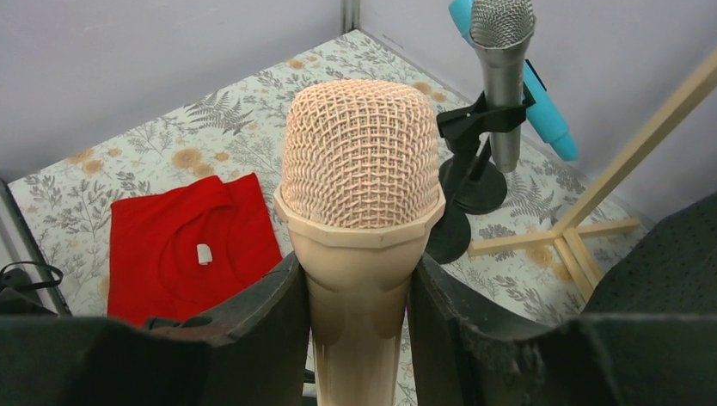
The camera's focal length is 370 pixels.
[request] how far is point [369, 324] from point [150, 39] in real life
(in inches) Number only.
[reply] 26.4
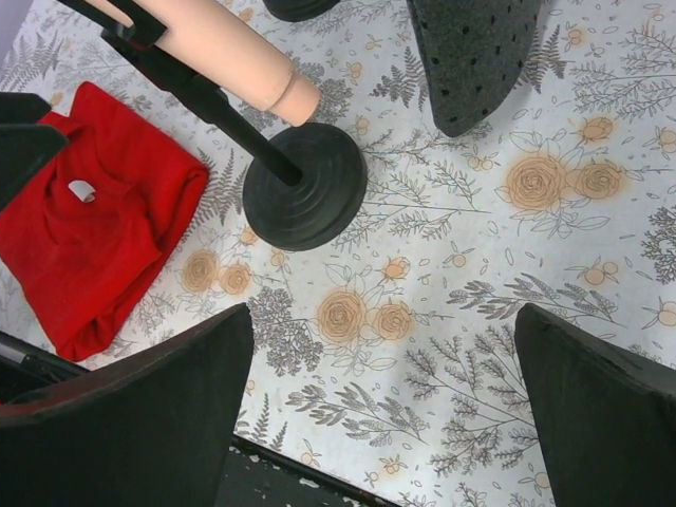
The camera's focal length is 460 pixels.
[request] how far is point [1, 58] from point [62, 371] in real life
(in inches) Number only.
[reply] 20.6
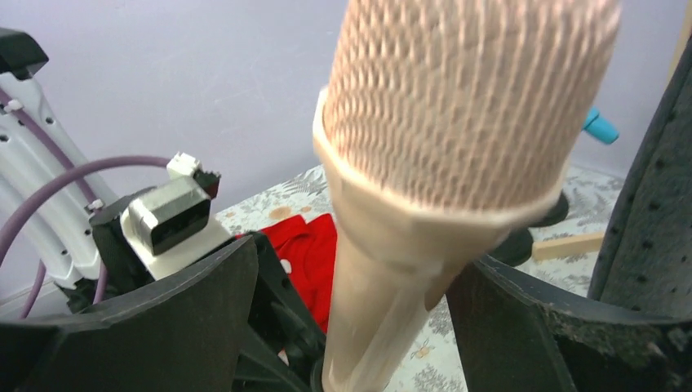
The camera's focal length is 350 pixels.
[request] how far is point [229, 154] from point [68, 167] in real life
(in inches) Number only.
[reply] 19.6
